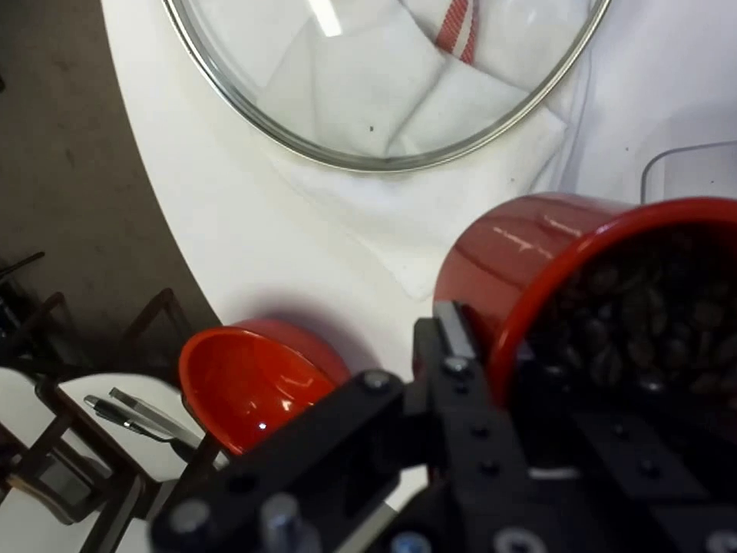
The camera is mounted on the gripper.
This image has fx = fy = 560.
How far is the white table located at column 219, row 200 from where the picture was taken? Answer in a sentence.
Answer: Seen from the camera, the white table located at column 219, row 200 lies at a depth of 42.6 centimeters.
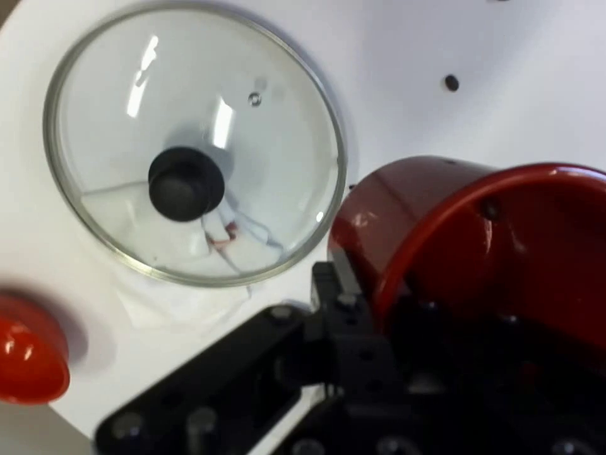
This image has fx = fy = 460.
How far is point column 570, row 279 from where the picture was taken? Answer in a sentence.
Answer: Seen from the camera, point column 570, row 279 lies at a depth of 17.9 centimeters.
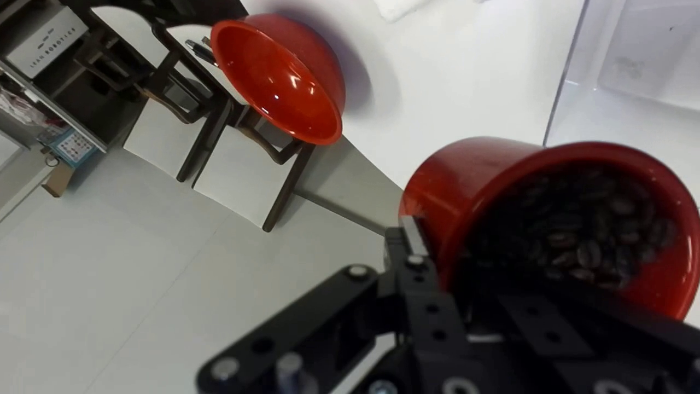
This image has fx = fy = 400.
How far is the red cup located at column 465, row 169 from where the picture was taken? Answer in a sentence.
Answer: Seen from the camera, the red cup located at column 465, row 169 lies at a depth of 14.4 centimeters.
